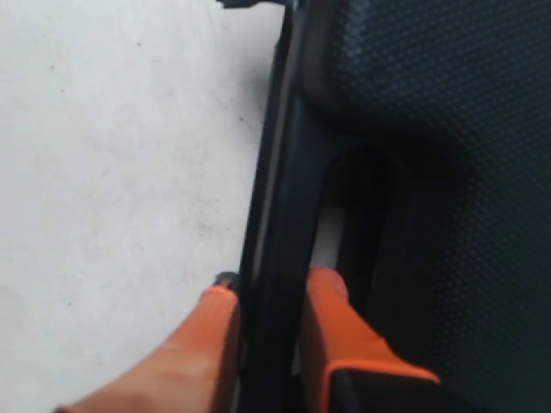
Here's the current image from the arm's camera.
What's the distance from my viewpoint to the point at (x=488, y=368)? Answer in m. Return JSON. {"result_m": 0.111}
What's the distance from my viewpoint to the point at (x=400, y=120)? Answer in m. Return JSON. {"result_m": 0.097}
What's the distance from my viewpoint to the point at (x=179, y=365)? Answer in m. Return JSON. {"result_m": 0.071}
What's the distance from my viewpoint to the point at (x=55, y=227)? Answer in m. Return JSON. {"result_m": 0.142}
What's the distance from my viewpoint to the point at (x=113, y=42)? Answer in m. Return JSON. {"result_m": 0.135}
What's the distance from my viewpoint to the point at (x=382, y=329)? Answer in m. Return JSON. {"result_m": 0.120}
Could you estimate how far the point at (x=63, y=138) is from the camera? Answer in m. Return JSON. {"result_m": 0.138}
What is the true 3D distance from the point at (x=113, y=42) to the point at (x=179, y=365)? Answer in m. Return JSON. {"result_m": 0.105}
